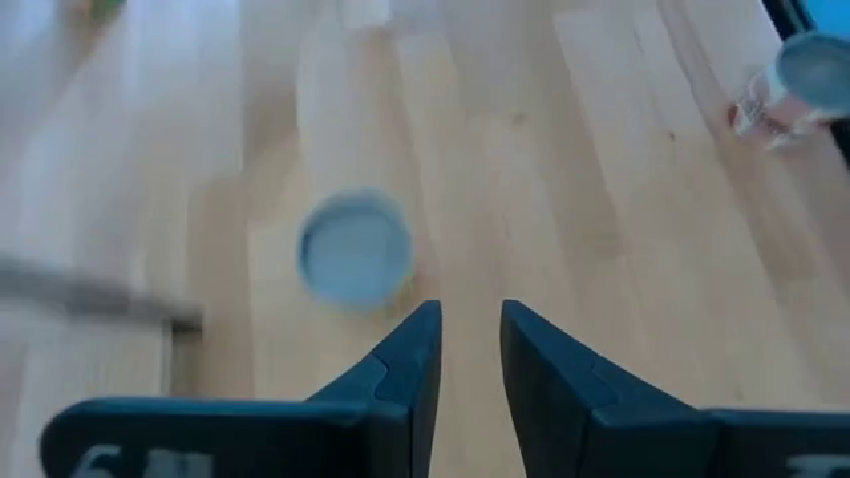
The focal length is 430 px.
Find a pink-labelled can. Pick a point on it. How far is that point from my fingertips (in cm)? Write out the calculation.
Where the fingertips would meet: pixel (468, 318), depth ≈ 11.0 cm
Pink-labelled can: pixel (794, 97), depth ≈ 28.9 cm
Forward = object depth - fingertip depth = 28.9 - 11.0 = 17.9 cm
Right of the fingertips ≈ 23.9 cm
Down from the fingertips ≈ -11.8 cm
Straight-line distance = sqrt(forward^2 + right^2 + down^2) = sqrt(17.9^2 + 23.9^2 + (-11.8)^2) = 32.1 cm
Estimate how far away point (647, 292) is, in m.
0.31
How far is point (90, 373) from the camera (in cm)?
26.6
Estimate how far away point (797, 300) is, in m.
0.30
